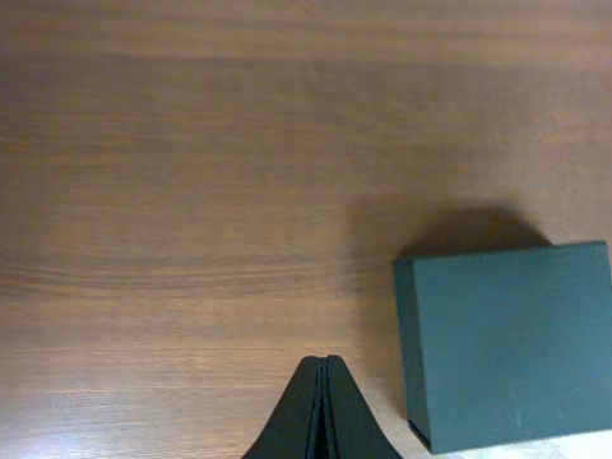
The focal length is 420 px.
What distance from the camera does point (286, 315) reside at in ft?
1.528

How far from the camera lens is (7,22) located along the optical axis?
48.9 centimetres

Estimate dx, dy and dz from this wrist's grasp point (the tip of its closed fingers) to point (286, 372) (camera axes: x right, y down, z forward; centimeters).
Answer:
(-2.5, 12.5, 36.4)

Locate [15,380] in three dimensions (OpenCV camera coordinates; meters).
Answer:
(-0.307, 0.160, 0.450)

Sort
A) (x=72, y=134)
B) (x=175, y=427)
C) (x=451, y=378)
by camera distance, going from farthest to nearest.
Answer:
(x=72, y=134)
(x=175, y=427)
(x=451, y=378)

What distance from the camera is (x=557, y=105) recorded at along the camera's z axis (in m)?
0.504

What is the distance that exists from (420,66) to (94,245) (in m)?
0.433

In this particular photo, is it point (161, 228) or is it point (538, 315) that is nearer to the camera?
point (538, 315)

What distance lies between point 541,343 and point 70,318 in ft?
1.599

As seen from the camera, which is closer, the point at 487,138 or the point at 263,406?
the point at 263,406

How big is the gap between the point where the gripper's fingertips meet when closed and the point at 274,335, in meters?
0.379

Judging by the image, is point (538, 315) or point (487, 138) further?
point (487, 138)

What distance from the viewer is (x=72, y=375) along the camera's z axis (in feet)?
1.484

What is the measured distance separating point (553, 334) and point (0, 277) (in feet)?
1.896

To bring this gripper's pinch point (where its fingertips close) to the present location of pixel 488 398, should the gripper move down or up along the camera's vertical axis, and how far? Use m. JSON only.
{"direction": "down", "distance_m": 0.126}

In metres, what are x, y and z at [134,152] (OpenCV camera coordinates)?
(-0.194, -0.088, 0.480)

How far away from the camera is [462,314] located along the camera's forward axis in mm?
388

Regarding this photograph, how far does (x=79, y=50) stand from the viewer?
0.489m

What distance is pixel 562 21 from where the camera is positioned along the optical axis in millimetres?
515

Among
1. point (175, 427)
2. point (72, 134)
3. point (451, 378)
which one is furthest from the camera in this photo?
point (72, 134)

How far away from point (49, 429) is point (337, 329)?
0.322 metres

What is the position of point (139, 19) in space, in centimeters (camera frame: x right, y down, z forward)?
(-19.6, -24.7, 49.6)

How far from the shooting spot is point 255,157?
19.05 inches

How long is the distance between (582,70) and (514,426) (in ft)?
1.446

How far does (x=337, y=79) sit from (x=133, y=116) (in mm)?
241

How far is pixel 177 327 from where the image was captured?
1.511 ft

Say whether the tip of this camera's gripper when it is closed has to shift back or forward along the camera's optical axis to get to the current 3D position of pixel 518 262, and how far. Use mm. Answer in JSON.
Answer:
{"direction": "forward", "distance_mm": 299}
